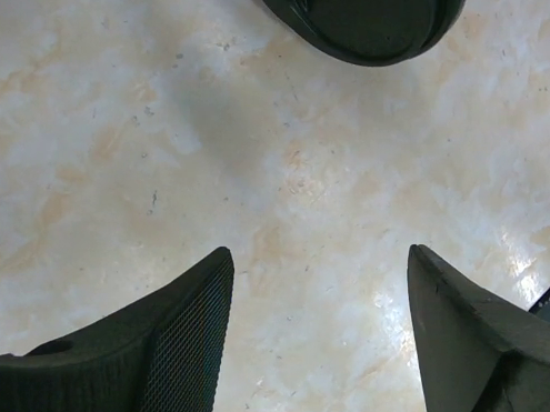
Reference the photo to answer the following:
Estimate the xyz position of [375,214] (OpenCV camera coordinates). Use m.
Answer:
(0.058, 0.005, 0.274)

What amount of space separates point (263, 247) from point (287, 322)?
0.152 ft

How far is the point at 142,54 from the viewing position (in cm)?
21.2

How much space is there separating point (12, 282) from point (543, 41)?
33.5 cm

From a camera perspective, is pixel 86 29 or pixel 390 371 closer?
pixel 86 29

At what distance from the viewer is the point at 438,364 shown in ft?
0.35

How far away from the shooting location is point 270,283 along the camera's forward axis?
0.26m

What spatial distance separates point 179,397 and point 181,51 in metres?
0.16

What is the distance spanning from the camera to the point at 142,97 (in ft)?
0.71

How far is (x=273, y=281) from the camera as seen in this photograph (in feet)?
0.84

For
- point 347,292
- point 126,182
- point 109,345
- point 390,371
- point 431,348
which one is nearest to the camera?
point 109,345

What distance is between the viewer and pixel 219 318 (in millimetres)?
130

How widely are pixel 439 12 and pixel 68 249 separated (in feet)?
0.59

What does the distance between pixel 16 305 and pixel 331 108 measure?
171 mm

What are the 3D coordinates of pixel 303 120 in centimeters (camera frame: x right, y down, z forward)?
(1.5, -4.4, 24.6)

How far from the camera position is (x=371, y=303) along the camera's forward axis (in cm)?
28.5

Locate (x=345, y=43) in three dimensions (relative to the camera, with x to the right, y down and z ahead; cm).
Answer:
(3.1, -7.2, 21.0)

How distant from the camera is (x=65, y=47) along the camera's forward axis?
200 mm

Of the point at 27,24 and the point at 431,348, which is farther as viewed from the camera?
the point at 27,24

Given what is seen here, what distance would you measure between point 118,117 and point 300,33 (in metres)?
0.09

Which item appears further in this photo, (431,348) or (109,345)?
(431,348)

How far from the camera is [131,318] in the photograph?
0.09 meters

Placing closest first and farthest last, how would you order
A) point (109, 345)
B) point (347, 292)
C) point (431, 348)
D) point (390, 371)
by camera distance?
1. point (109, 345)
2. point (431, 348)
3. point (347, 292)
4. point (390, 371)
